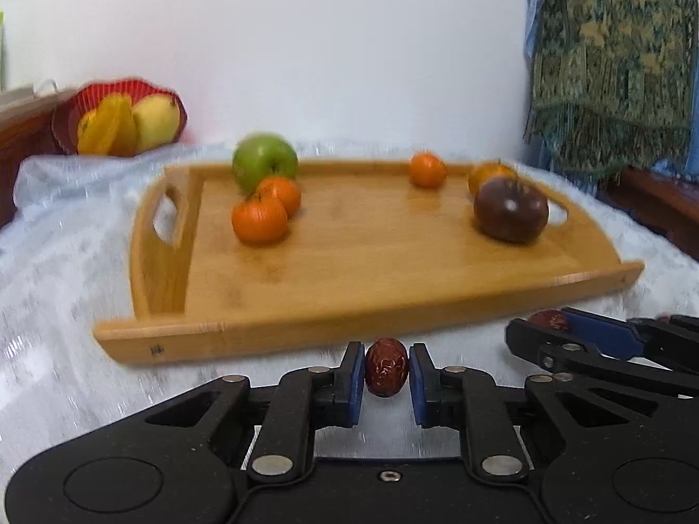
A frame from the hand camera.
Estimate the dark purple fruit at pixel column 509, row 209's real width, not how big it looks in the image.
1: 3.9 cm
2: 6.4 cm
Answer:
2
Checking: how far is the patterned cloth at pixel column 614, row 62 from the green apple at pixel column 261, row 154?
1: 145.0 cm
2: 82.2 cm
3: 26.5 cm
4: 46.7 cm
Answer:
2
